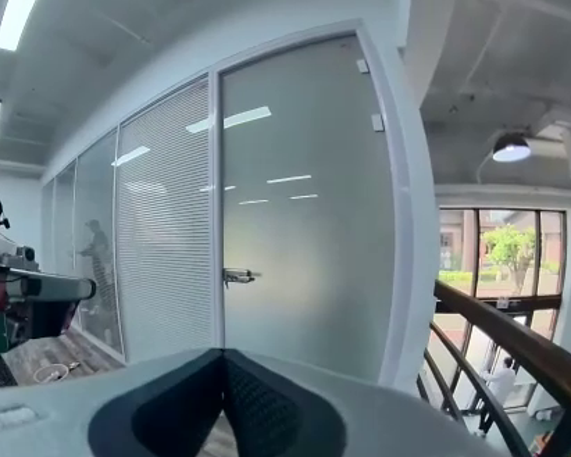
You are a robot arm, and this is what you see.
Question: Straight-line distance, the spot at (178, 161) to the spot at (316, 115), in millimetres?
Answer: 869 millimetres

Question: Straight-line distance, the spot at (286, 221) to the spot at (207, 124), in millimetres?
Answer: 773 millimetres

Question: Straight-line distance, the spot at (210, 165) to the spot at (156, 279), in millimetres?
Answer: 876 millimetres

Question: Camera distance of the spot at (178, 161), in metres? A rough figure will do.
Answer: Around 1.21 metres.

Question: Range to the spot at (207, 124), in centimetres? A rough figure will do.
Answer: The camera is 116 centimetres from the spot at (207, 124).

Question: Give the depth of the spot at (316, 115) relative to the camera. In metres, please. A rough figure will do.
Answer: Depth: 1.02 metres.

